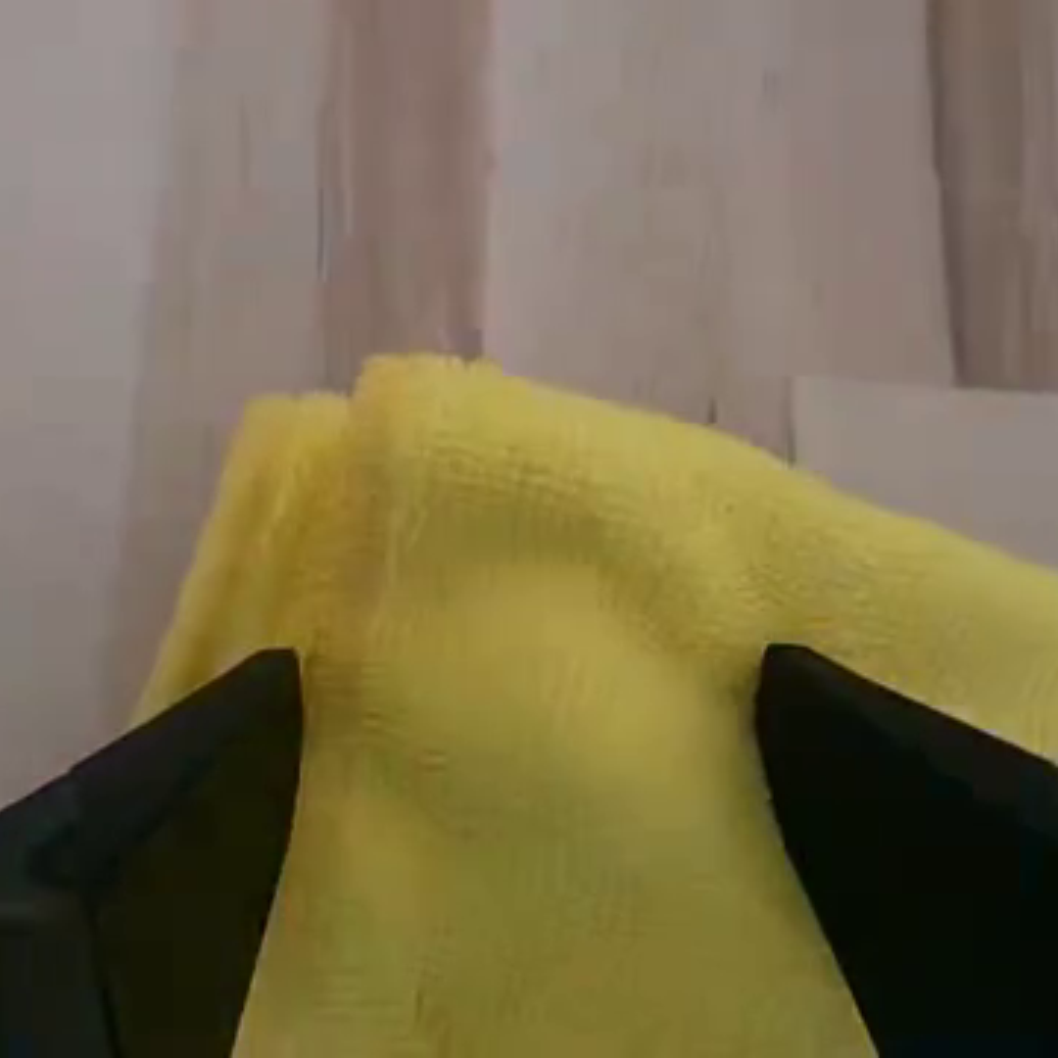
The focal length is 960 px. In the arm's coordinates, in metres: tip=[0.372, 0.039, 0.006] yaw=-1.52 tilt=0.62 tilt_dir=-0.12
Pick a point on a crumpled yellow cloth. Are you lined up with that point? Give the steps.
Crumpled yellow cloth: at (659, 677)
Where the gripper would land if it went straight down: (543, 695)
Error right in the picture ≈ 0.014 m
Error up in the picture ≈ 0.002 m
Picture right, in the arm's axes = (cos(yaw), sin(yaw)) = (cos(-1.52), sin(-1.52)) = (0.051, -0.999)
Picture up, in the arm's axes = (-sin(yaw), cos(yaw)) = (0.999, 0.051)
Move = error right × picture right + error up × picture up = 0.014 × (0.051, -0.999) + 0.002 × (0.999, 0.051) = (0.003, -0.014) m
Goal = tip + move = (0.372, 0.039) + (0.003, -0.014) = (0.375, 0.025) m
Distance to move = √(0.003² + (-0.014)²) = 0.014 m
Lined up (within 0.02 m)? 0.014 < 0.02, so yes
